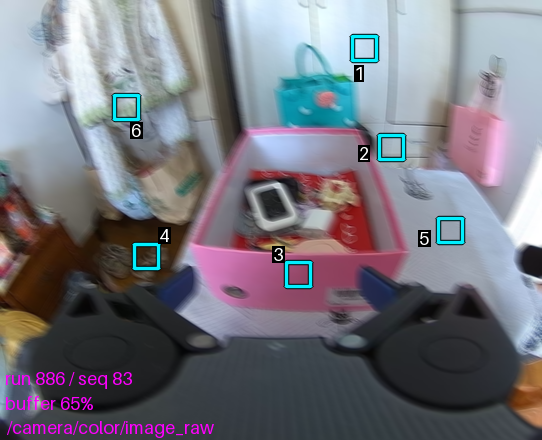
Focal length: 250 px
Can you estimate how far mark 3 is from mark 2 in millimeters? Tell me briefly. Estimated: 1196 millimetres.
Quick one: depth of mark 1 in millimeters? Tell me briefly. Maybe 891 millimetres.
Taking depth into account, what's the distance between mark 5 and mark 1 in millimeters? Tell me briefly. ~919 millimetres
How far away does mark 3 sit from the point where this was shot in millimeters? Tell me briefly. 235 millimetres from the camera.
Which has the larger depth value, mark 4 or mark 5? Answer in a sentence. Mark 4 is farther.
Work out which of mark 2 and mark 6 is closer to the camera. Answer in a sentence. The nearer one is mark 6.
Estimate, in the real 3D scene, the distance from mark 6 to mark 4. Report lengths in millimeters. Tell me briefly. Roughly 773 millimetres in a straight line.
